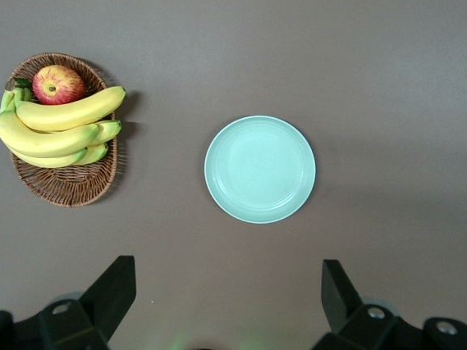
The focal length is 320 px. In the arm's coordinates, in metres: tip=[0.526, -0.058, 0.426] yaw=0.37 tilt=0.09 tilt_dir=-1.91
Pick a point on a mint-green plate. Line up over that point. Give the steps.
Mint-green plate: at (259, 163)
Where the gripper would land: (256, 154)
Gap right in the picture: about 0.006 m
Gap up in the picture: about -0.016 m
Picture right, in the arm's axes = (cos(yaw), sin(yaw)) = (cos(0.37), sin(0.37)) = (0.932, 0.362)
Picture up, in the arm's axes = (-sin(yaw), cos(yaw)) = (-0.362, 0.932)
Move = gap right * picture right + gap up * picture up = 0.006 * (0.932, 0.362) + (-0.016) * (-0.362, 0.932) = (0.011, -0.013) m
Goal = tip + move = (0.526, -0.058) + (0.011, -0.013) = (0.537, -0.071) m
Distance to move = sqrt(0.011^2 + (-0.013)^2) = 0.017 m
Lined up already (within 0.02 m)? 0.017 < 0.02, so yes
